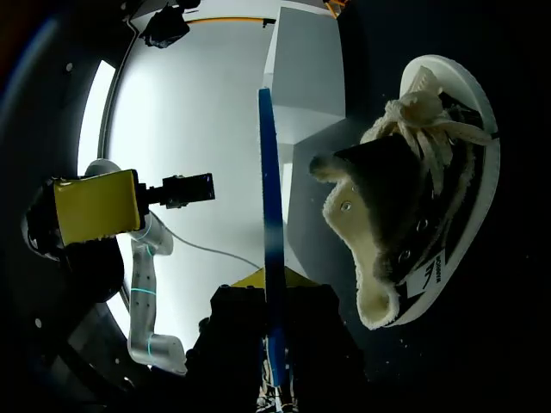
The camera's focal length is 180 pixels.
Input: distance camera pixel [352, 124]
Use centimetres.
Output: 27.1 centimetres
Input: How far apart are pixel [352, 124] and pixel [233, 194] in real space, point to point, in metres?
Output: 1.329 metres
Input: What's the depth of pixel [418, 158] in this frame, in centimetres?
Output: 7.0 centimetres
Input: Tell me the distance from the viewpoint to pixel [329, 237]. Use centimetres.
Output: 35.7 centimetres
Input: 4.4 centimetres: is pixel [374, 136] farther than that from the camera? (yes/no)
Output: yes
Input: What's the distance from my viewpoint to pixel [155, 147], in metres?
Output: 1.311 metres
